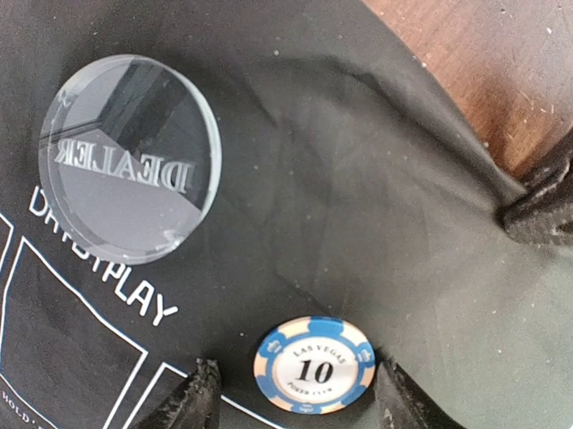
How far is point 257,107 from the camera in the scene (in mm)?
82

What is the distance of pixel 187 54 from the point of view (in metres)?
0.080

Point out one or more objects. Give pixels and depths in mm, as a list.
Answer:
- dealer button [129,162]: 76 mm
- black mat [358,223]: 87 mm

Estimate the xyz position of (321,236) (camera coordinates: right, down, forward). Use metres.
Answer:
(0.008, 0.004, 0.086)

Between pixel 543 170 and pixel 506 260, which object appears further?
pixel 506 260

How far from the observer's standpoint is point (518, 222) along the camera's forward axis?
0.077 metres

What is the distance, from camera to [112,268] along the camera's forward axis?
0.280 feet

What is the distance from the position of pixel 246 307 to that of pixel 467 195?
0.079 meters

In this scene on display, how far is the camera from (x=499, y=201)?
8.7 centimetres

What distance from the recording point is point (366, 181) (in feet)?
0.283

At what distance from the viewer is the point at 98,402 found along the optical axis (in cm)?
9.4

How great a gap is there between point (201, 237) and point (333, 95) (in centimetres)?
5.7

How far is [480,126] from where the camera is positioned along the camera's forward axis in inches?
3.35

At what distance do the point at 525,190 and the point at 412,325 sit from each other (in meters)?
0.058

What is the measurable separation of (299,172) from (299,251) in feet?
0.074

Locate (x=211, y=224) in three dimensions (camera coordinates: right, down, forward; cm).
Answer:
(-2.4, 0.0, 8.5)

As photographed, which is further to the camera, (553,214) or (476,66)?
(476,66)
